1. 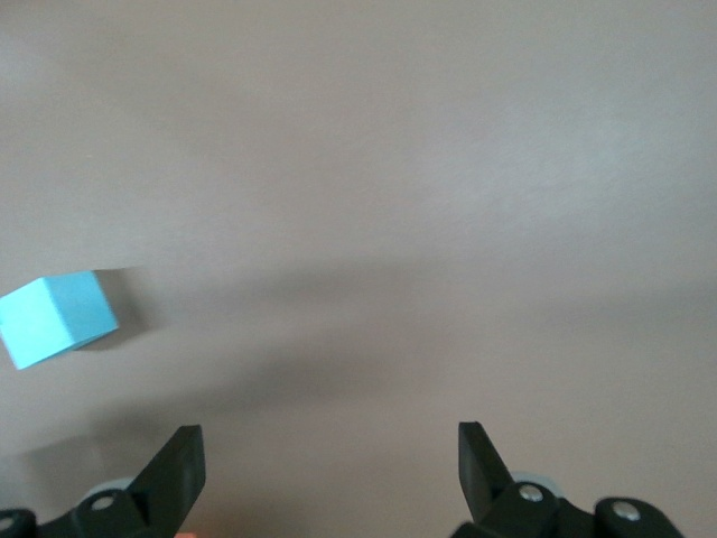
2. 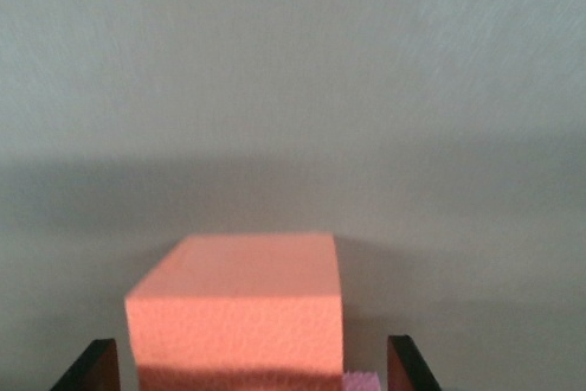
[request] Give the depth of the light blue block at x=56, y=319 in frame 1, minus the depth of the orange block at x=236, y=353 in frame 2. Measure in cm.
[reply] 23.2 cm.
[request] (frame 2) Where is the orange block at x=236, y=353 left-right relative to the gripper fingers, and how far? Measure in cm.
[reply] Left by 0.3 cm.
